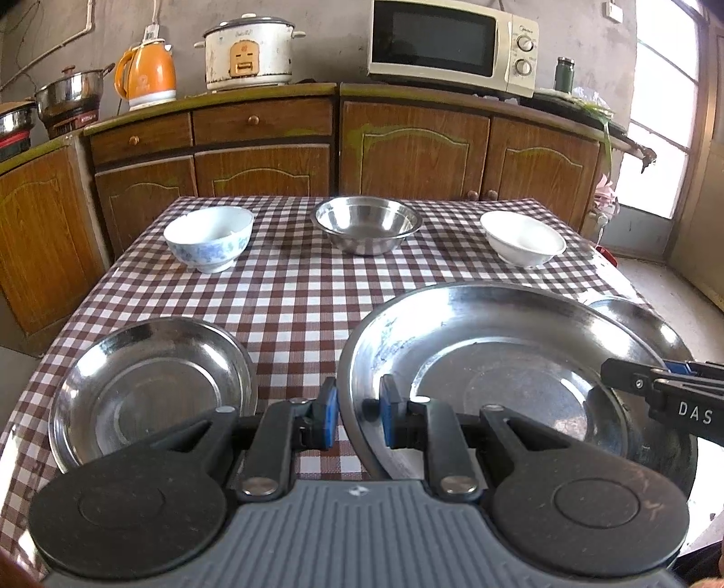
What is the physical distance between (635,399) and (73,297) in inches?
52.02

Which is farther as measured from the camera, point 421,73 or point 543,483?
point 421,73

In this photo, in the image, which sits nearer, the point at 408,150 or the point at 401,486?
the point at 401,486

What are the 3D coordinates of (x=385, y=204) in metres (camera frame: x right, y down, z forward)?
(0.040, -0.170, 0.539)

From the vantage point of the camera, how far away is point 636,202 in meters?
1.480

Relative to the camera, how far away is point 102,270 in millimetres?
888

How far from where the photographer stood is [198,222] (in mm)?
451

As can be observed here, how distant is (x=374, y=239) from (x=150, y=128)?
739mm

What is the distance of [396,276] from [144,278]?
1.195 feet

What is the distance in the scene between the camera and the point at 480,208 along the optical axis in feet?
2.265

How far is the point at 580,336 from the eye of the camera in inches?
7.59

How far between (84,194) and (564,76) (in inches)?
63.00

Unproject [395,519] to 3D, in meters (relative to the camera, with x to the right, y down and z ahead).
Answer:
(0.006, 0.037, 0.050)

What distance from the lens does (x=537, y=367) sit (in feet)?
0.626

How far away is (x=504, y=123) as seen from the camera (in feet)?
2.326

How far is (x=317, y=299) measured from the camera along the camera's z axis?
402 mm

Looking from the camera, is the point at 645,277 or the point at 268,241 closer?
the point at 268,241

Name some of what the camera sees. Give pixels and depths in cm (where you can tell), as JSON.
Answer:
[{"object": "orange kettle", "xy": [147, 75], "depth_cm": 67.1}, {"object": "microwave", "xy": [452, 45], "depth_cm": 65.2}, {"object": "white bowl", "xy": [522, 238]}, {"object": "steel bowl", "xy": [368, 230]}, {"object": "large steel plate", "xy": [497, 362], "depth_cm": 19.6}, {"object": "rice cooker", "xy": [246, 49], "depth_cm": 66.8}]
